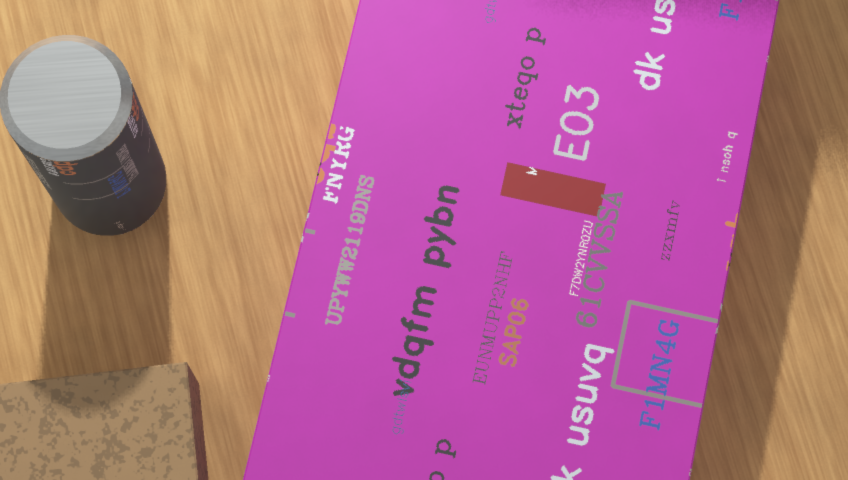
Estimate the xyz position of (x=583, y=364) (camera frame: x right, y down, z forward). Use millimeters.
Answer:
(68, 53, 814)

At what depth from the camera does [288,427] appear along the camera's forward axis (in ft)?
2.639

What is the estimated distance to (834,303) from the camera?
0.880 metres

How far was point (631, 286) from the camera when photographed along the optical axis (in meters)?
0.822

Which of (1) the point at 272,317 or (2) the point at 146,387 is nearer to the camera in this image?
(2) the point at 146,387

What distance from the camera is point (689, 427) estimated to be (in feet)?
2.652

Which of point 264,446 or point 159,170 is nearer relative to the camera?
point 264,446

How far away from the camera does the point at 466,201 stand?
2.721 ft

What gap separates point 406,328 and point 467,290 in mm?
31

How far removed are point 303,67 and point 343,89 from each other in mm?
66

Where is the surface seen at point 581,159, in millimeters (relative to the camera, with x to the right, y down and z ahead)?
(69, -35, 835)

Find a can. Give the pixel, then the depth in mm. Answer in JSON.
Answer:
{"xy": [84, 133], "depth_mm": 752}

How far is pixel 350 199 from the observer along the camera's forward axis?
828mm

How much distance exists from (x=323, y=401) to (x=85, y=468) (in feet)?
0.340

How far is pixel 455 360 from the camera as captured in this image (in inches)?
32.00

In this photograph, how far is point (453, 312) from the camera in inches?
32.19

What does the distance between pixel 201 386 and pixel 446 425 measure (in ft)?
0.413

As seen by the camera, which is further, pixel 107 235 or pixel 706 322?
pixel 107 235
